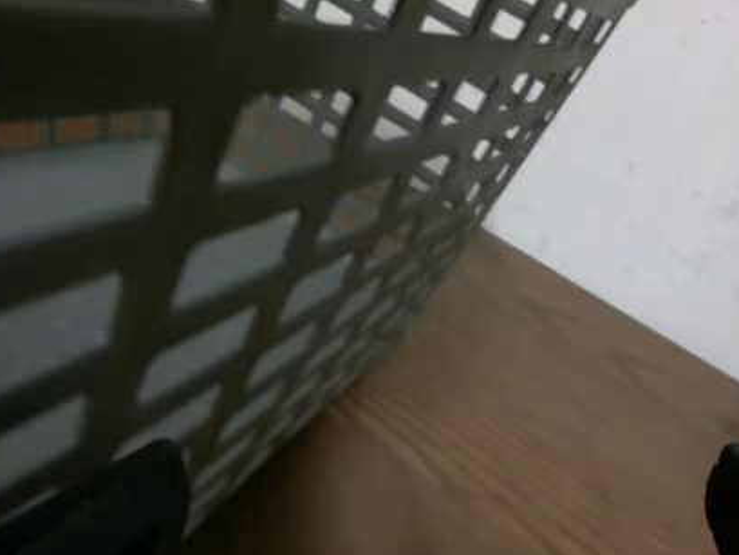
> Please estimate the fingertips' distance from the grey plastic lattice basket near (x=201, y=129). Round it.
6 cm
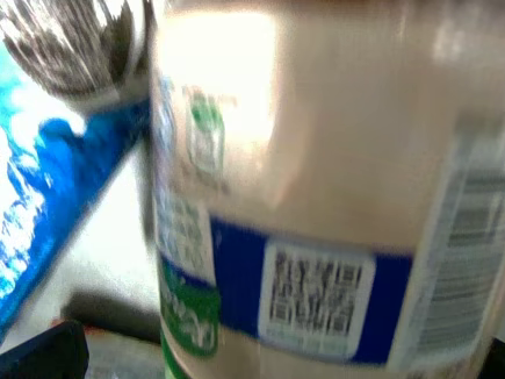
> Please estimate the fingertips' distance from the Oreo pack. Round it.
8 cm
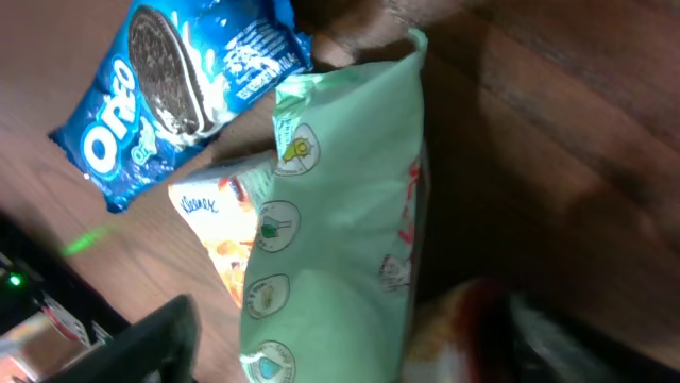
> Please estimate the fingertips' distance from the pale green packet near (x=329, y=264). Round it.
2 cm
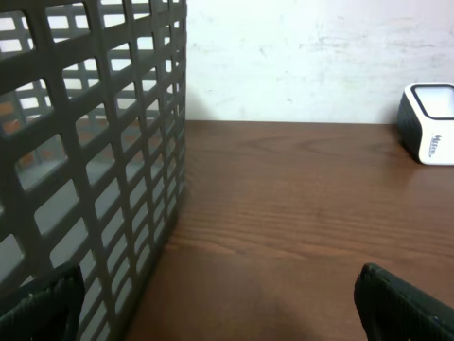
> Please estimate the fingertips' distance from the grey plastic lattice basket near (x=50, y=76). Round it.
9 cm
